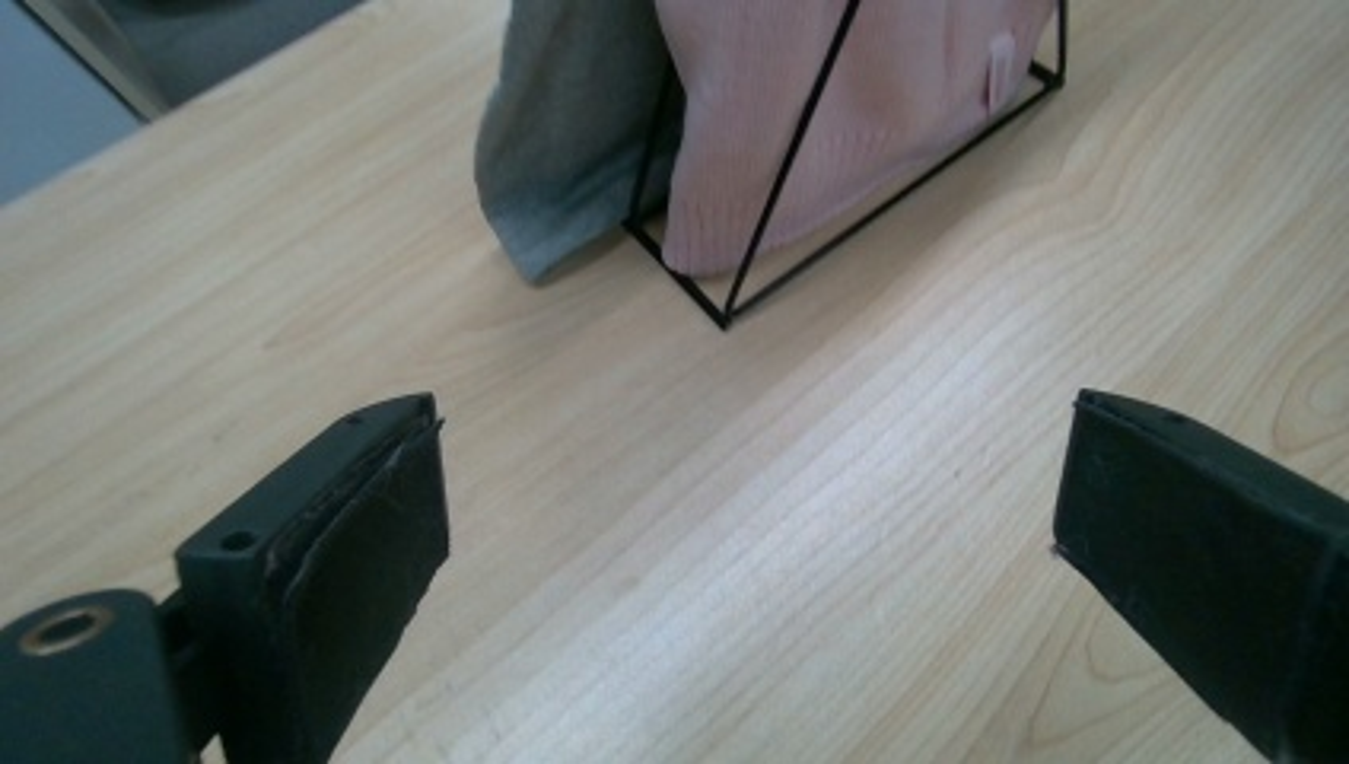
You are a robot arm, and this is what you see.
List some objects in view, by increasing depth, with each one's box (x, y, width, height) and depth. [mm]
1. pink cloth: [655, 0, 401, 277]; 230 mm
2. gray cloth: [474, 0, 207, 280]; 257 mm

